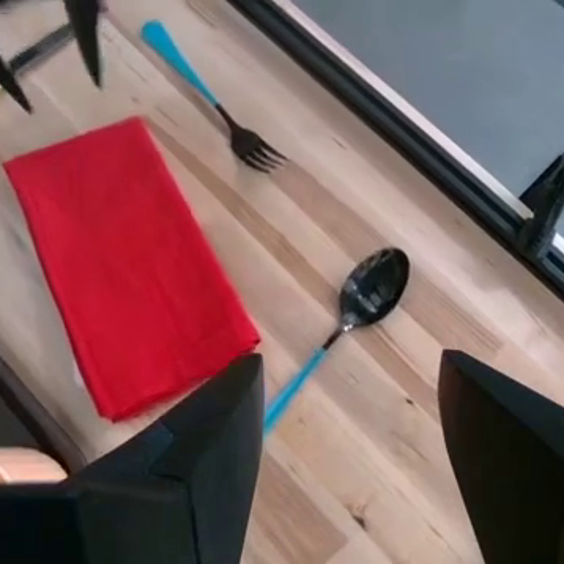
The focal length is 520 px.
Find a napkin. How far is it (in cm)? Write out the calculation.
Pixel: (128, 270)
Edge pixels: (52, 297), (201, 228)
Size in the image = √((201 − 52)² + (297 − 228)²) = 164 px
True size ≈ 11.9 cm
Distance = focal length × true size / size in the image = 520 × 11.9 / 164 = 37.7 cm
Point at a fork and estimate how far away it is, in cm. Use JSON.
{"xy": [213, 103], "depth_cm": 43.9}
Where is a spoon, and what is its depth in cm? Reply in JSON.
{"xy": [363, 300], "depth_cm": 37.7}
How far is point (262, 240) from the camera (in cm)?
40.6
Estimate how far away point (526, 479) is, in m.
0.070
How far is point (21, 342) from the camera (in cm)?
37.4
